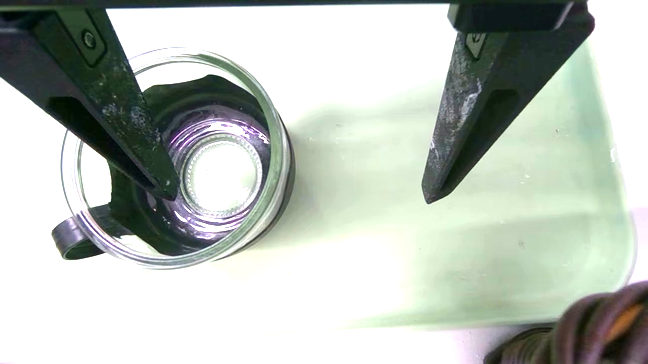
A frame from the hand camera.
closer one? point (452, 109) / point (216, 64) point (452, 109)
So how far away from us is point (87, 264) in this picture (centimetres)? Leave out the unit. 15.7
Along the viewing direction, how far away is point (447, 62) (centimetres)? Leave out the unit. 15.8
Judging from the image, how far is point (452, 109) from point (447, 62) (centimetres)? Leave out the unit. 8.1
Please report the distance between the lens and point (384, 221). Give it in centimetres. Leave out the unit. 15.1
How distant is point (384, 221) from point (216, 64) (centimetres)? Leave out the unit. 9.6
